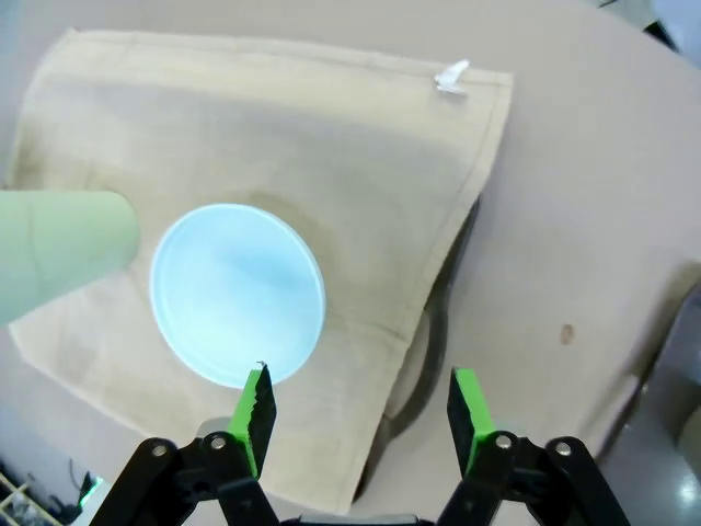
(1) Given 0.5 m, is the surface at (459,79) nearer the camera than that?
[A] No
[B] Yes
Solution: [B] Yes
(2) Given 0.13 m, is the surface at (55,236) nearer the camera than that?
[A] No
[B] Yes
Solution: [A] No
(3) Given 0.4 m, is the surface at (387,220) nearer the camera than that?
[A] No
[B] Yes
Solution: [B] Yes
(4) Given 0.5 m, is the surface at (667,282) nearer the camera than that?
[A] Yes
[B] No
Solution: [A] Yes
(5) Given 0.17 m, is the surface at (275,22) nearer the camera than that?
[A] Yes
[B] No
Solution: [B] No
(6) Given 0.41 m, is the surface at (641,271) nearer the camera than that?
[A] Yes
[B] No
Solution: [A] Yes
